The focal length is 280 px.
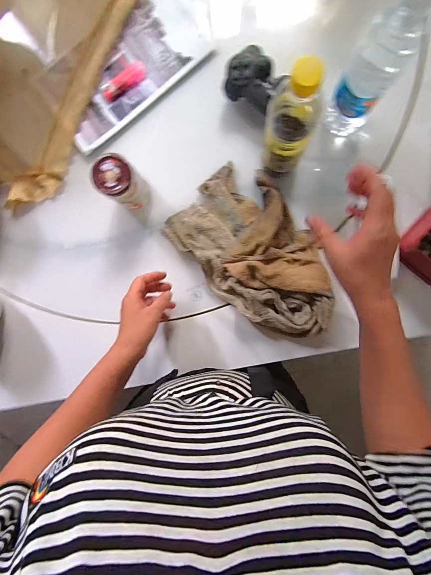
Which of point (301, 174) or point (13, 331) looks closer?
point (301, 174)

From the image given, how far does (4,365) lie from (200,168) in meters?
0.524

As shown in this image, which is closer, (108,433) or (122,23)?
(108,433)

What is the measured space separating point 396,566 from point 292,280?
1.026 ft

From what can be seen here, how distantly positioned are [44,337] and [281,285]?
44.1 centimetres

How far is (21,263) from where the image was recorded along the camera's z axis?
534 millimetres

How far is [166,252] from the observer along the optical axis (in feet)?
1.646

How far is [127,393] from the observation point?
0.440m

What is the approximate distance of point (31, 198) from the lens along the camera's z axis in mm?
513

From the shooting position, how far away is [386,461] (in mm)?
284

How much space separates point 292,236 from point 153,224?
0.784ft

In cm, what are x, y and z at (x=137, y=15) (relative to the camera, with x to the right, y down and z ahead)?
(-13.2, -46.4, 48.4)

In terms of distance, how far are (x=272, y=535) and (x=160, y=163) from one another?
1.772ft

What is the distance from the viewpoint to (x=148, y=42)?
48.8 cm

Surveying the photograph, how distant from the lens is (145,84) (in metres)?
0.490

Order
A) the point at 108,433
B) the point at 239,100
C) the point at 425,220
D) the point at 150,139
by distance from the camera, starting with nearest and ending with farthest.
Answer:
the point at 108,433 < the point at 425,220 < the point at 239,100 < the point at 150,139

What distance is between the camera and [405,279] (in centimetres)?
45.9

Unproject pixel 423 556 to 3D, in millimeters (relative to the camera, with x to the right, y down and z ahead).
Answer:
(134, 173, 182)

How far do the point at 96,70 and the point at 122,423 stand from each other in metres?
0.568

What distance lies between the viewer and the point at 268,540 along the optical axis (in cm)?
16.2

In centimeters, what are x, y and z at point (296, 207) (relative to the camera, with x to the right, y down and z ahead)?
(13.5, -13.3, 47.4)

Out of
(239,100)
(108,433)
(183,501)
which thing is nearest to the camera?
(183,501)
